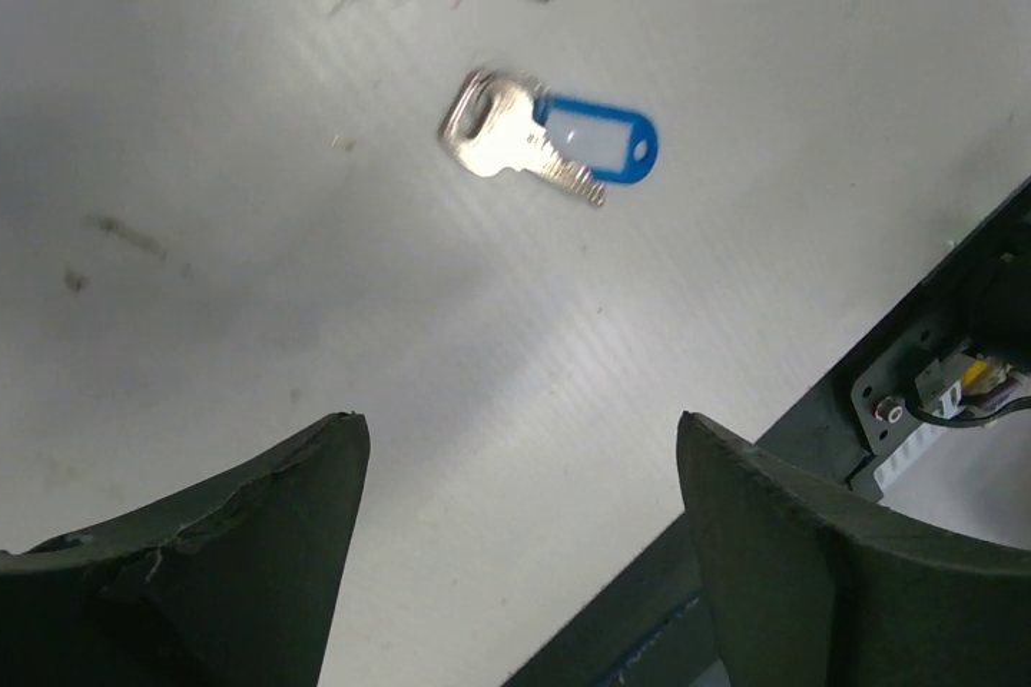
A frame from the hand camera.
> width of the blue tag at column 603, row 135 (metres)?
0.018 m
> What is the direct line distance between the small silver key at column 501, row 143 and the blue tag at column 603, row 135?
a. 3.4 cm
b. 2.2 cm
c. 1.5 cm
a. 3.4 cm
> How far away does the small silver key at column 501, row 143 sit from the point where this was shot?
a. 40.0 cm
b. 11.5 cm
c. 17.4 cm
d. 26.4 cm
c. 17.4 cm
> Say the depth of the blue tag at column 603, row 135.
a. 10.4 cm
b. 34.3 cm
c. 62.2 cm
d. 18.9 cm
d. 18.9 cm
